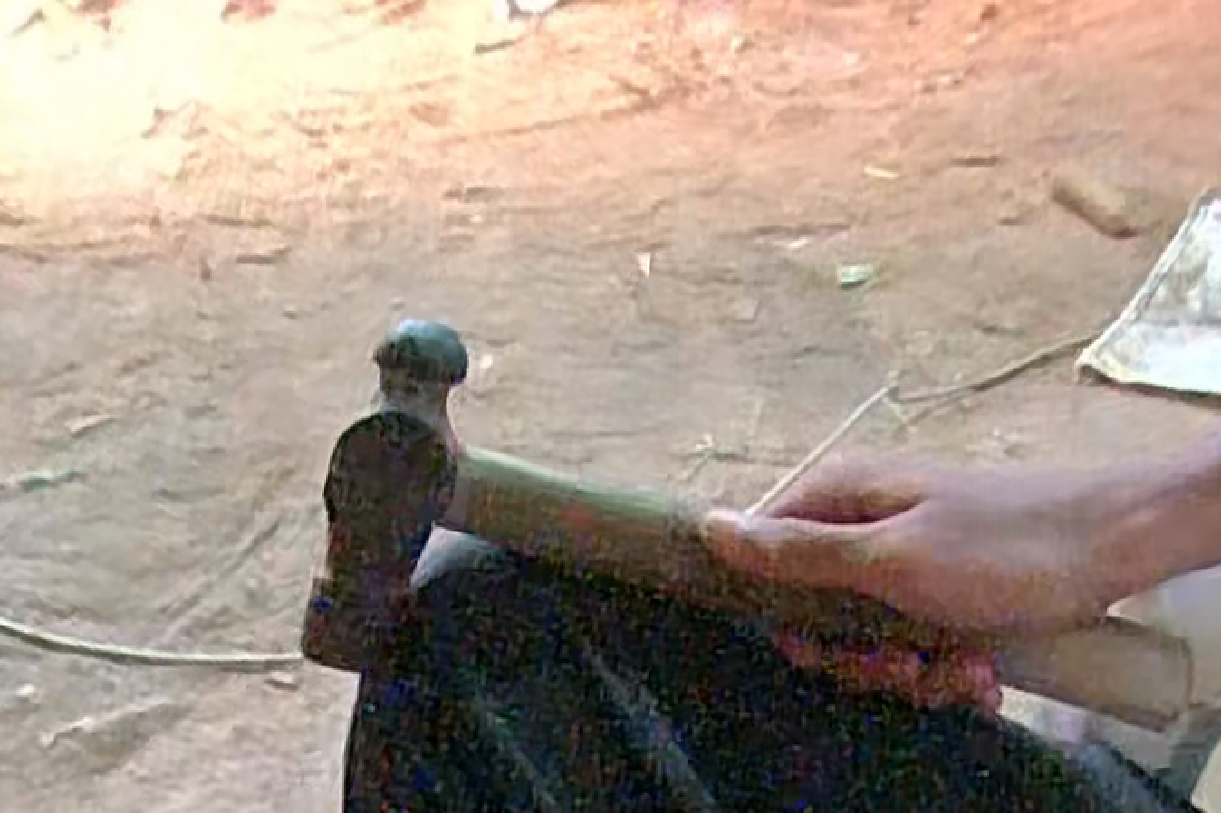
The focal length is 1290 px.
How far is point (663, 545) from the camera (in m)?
0.37
